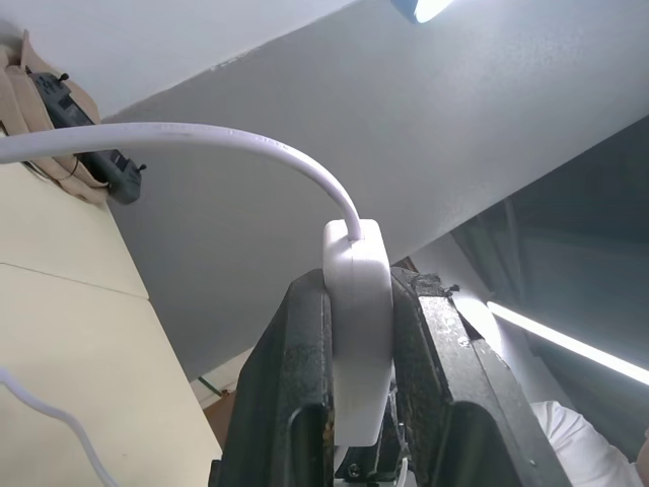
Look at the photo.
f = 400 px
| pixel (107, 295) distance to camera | 49.5 cm |
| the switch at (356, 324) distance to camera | 8.8 cm |
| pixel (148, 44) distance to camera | 67.4 cm |
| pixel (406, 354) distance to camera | 7.8 cm |
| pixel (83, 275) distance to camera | 46.2 cm |
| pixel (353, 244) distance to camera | 9.2 cm |
